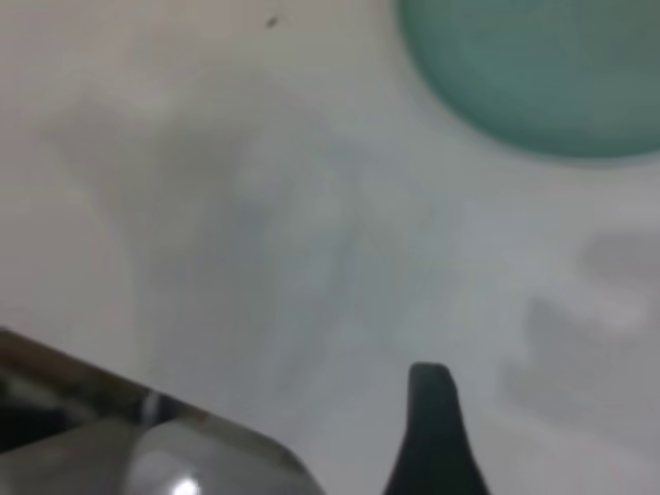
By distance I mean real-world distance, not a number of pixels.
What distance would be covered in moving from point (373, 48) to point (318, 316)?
0.158 meters

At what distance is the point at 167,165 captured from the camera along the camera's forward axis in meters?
0.405

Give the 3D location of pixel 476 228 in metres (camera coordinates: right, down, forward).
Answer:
(0.082, -0.013, 0.338)

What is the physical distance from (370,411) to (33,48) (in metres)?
0.340

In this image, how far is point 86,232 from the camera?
425mm

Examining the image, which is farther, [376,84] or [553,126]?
[376,84]

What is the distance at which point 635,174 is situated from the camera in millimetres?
313

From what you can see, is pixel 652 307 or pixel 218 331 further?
pixel 218 331

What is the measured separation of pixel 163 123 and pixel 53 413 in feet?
4.499

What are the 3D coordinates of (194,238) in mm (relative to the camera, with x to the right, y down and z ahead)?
(-82, -9, 397)

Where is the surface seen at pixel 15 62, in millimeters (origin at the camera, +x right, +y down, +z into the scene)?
(-219, -136, 450)

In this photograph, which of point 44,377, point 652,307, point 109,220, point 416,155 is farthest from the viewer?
point 44,377

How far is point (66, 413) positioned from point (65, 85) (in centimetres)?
130.7

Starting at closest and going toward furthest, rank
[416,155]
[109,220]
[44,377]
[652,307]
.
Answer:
[652,307] → [416,155] → [109,220] → [44,377]

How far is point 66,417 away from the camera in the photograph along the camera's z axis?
1.549m

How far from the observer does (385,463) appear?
349mm

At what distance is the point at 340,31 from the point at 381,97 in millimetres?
48

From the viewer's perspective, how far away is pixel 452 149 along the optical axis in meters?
0.345

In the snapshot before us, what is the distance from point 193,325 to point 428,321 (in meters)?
0.149

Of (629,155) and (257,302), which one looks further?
(257,302)

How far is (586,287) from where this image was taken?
318 mm

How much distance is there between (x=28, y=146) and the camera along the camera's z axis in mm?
444

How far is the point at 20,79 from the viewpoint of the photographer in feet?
1.470
